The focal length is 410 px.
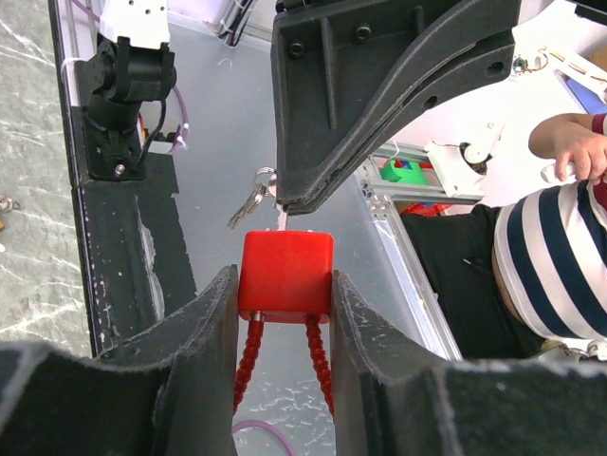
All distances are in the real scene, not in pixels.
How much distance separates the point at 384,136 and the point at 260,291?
0.084m

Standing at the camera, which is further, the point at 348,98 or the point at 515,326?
the point at 515,326

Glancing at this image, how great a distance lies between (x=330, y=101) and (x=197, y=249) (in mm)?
419

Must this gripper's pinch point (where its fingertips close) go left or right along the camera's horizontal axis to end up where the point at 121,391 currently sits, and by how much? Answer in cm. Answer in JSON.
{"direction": "left", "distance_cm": 1.7}

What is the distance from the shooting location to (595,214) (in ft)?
2.751

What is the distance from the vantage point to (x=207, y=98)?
0.703 meters

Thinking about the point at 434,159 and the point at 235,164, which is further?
the point at 434,159

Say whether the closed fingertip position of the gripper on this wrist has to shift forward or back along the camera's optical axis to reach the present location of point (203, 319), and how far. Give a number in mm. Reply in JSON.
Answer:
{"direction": "back", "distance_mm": 54}

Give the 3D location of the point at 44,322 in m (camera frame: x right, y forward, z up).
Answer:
(-0.263, 0.414, -0.096)

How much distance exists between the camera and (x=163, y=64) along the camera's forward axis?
1.563ft

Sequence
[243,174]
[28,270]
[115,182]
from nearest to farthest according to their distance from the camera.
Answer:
[28,270] < [115,182] < [243,174]

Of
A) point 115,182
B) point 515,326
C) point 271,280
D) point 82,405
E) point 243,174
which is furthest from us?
point 515,326

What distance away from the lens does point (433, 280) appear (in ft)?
2.965

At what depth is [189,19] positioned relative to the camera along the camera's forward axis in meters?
0.784

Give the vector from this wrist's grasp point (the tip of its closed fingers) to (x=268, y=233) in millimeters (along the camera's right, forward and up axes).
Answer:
(-8, 1, 16)

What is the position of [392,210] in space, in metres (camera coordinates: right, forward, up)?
(0.183, 0.844, 0.036)

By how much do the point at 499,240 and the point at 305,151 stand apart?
39.93 inches

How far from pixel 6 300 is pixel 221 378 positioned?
0.409 meters

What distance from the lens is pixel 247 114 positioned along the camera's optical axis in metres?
0.738

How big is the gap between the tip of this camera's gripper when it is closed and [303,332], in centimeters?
44.5

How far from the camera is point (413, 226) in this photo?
3.196 ft

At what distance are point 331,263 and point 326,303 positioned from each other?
15mm

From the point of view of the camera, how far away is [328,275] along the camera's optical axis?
0.472 ft

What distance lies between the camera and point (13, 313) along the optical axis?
0.403 m

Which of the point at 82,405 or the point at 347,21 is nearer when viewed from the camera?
the point at 82,405

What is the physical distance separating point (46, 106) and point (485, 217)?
3.362ft

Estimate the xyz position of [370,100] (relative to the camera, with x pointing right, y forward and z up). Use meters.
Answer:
(0.026, 0.159, 0.050)
